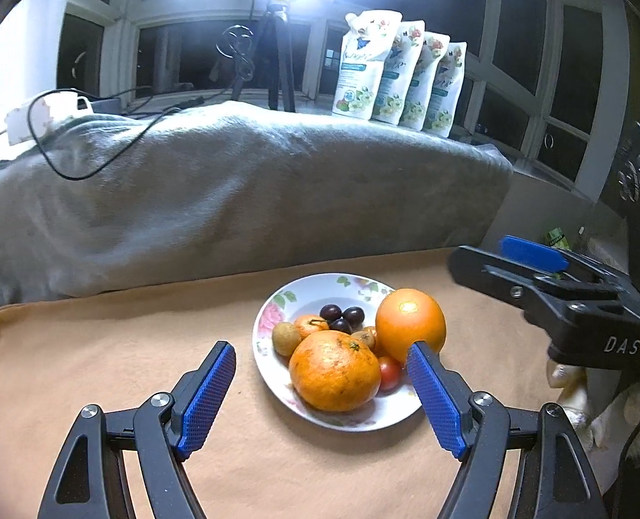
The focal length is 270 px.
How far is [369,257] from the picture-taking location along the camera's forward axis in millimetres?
371

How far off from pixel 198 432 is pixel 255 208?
218 mm

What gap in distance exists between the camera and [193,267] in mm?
266

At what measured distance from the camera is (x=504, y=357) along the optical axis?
0.267 meters

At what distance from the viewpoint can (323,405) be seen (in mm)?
170

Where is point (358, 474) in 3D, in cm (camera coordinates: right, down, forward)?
(3.0, 16.8, 16.1)

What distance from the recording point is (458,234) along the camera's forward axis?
42.2cm

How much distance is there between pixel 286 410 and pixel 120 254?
219 mm

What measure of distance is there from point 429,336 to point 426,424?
0.284ft

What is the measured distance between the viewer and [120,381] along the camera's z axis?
0.610 feet

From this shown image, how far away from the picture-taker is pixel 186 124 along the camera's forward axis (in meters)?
0.208

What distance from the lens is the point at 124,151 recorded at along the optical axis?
0.185 m

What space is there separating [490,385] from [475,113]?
1406mm

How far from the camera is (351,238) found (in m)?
0.340

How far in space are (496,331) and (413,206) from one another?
0.208 meters

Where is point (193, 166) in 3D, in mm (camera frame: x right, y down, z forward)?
(-116, -87, 221)

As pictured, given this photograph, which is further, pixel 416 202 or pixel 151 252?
pixel 416 202

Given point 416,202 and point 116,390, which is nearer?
point 116,390

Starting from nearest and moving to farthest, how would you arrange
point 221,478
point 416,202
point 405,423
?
point 221,478 < point 405,423 < point 416,202

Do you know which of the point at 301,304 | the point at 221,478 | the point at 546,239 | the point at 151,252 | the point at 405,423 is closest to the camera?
the point at 221,478

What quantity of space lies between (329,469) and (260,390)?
92 mm

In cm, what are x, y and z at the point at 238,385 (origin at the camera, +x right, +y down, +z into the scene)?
(-7.3, 11.2, 21.5)

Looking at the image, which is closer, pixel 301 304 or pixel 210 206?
pixel 210 206
